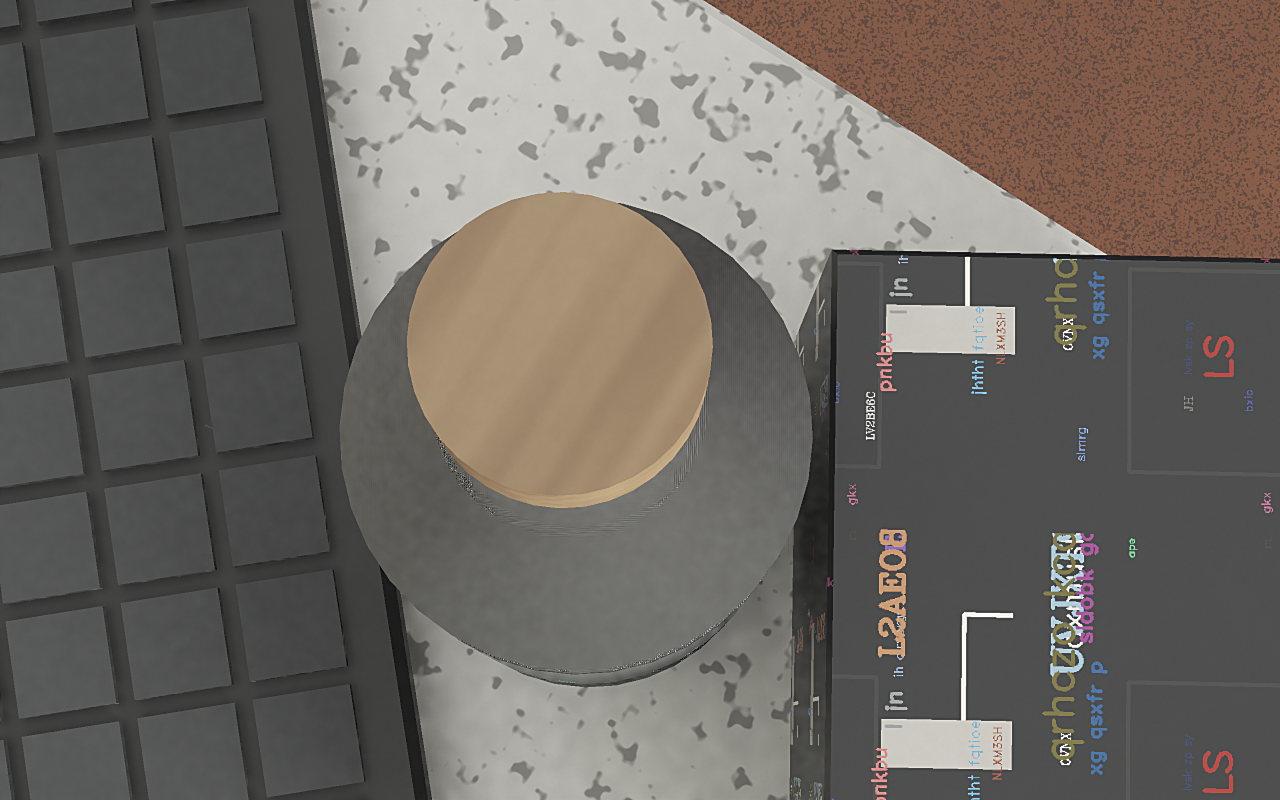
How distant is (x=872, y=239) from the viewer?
1.804 ft

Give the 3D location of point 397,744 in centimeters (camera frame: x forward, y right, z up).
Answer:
(52.7, -4.0, -5.6)

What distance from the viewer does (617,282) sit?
0.32 metres

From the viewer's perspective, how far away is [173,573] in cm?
52.7

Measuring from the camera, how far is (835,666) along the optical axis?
1.455 ft

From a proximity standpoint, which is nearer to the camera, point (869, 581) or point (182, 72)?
point (869, 581)

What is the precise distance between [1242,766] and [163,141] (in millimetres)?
210

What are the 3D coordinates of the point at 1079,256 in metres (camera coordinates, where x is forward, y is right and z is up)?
(0.450, 0.061, 0.020)

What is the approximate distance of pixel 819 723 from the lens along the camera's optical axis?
17.99 inches

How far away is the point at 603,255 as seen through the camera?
31.6cm

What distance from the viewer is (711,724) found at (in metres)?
0.54

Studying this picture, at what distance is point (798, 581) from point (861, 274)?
3.47 inches

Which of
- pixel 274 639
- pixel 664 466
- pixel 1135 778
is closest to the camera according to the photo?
pixel 664 466

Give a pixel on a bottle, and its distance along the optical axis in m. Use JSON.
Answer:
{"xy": [576, 438], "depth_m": 0.314}

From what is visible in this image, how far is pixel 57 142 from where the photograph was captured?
0.54 m

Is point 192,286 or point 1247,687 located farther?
point 192,286

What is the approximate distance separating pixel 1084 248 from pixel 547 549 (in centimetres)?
20.5

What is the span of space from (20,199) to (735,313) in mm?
184
